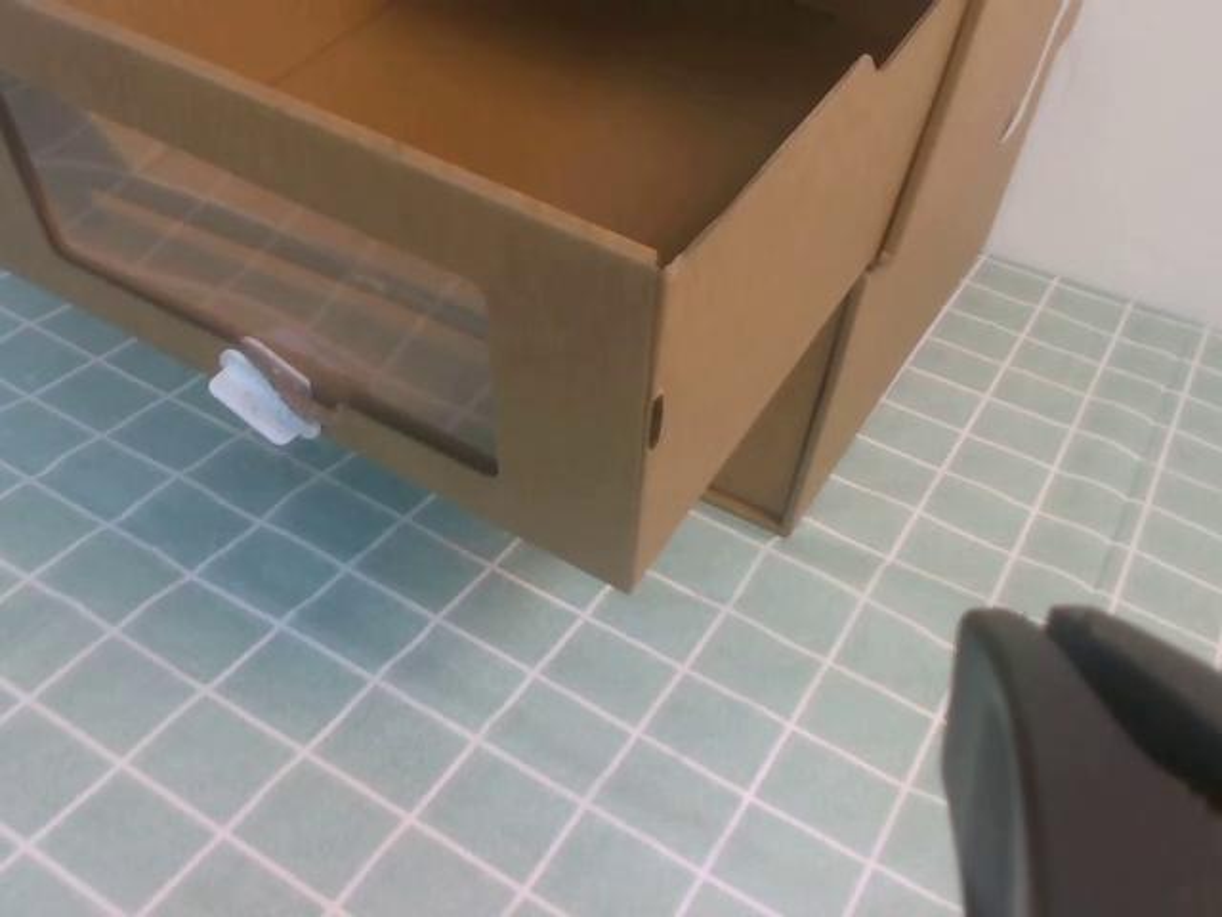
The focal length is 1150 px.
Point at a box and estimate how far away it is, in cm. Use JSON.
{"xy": [1012, 39], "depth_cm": 46.5}
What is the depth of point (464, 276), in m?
0.275
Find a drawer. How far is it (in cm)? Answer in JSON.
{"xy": [527, 243], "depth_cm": 25.5}
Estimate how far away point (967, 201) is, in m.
0.568
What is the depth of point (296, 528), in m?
0.510
